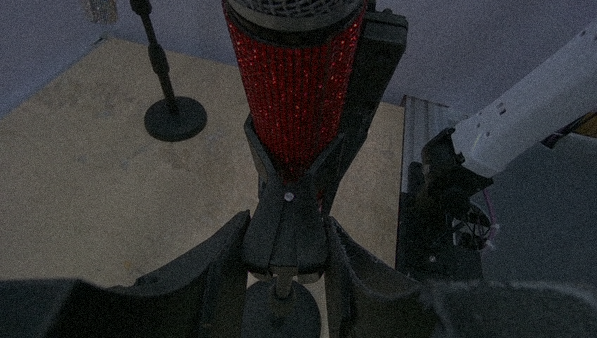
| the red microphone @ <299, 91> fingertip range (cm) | 7 |
